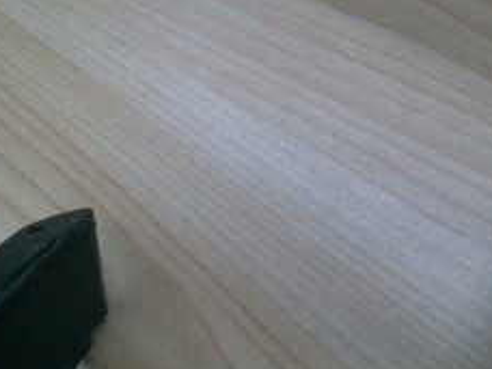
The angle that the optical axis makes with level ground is 63°.
